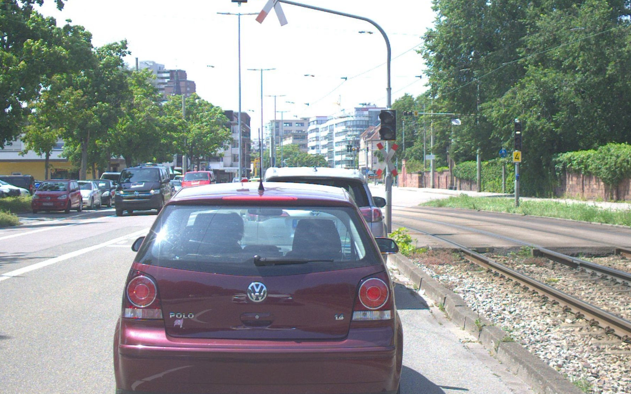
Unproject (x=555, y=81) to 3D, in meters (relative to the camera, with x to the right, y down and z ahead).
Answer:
(13.22, -6.31, 66.46)

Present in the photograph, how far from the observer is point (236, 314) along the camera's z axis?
6.23 meters

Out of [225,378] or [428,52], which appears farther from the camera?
[428,52]

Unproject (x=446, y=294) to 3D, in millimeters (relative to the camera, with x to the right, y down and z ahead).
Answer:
(1643, 1208, 15094)

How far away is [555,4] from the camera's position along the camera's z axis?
69810 millimetres

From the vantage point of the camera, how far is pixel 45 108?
6101 centimetres

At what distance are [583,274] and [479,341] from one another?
8.14 meters

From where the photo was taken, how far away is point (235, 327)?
624 cm

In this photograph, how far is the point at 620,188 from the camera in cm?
5682

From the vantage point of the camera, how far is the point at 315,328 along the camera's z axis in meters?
6.31

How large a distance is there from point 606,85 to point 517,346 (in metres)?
58.5

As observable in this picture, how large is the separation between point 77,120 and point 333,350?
57255mm

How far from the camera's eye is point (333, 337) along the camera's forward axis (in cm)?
630

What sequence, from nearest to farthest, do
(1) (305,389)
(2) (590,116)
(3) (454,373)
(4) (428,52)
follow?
(1) (305,389), (3) (454,373), (2) (590,116), (4) (428,52)

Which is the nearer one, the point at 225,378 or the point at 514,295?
the point at 225,378

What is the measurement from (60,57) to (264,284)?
143ft

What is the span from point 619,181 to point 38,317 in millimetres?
45682

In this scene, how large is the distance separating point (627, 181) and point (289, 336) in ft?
165

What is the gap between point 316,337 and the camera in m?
6.27

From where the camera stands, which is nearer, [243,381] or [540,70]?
[243,381]

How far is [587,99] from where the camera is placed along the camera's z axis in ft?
218

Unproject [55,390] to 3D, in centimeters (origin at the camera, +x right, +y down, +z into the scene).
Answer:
(-182, 135, 844)

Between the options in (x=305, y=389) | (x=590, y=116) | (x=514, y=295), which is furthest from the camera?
(x=590, y=116)
